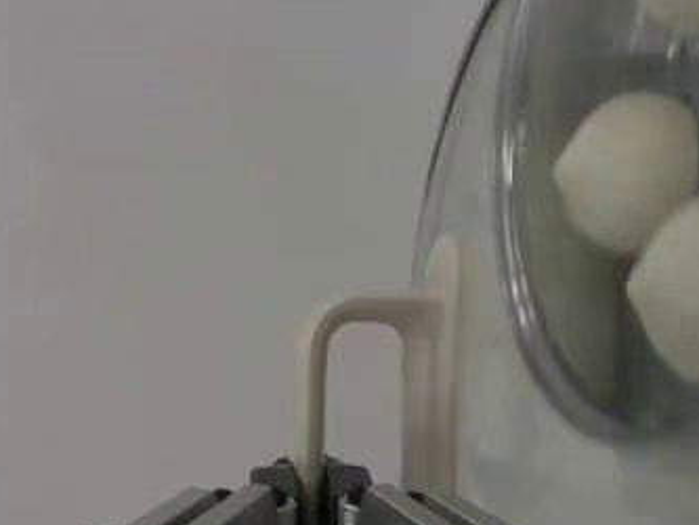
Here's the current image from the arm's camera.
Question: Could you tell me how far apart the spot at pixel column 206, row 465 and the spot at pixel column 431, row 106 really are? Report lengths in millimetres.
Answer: About 353 millimetres.

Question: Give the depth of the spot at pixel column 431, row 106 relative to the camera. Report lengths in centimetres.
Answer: Its depth is about 59.7 centimetres.

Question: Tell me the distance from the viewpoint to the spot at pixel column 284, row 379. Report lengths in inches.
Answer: That's 22.4 inches.

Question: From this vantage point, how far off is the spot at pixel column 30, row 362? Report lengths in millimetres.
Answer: I'd estimate 558 millimetres.

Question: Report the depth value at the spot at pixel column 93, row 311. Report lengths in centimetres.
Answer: Depth: 56.6 centimetres.

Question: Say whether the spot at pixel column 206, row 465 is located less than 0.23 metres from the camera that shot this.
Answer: No.

